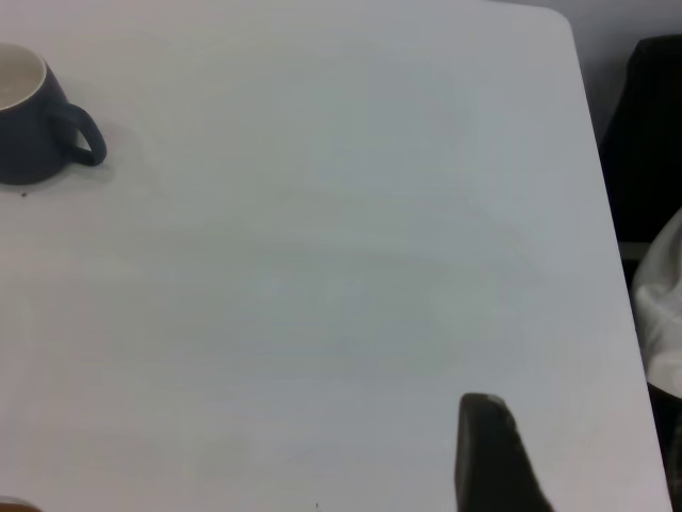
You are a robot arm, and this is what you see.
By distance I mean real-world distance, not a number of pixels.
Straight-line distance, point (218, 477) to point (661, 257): 61.9 centimetres.
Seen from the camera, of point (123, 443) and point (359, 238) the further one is point (359, 238).
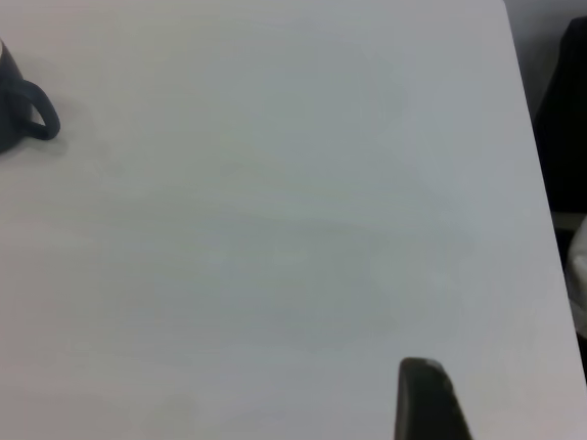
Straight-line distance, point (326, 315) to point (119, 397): 17.5 centimetres.
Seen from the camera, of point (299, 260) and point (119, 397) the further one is point (299, 260).
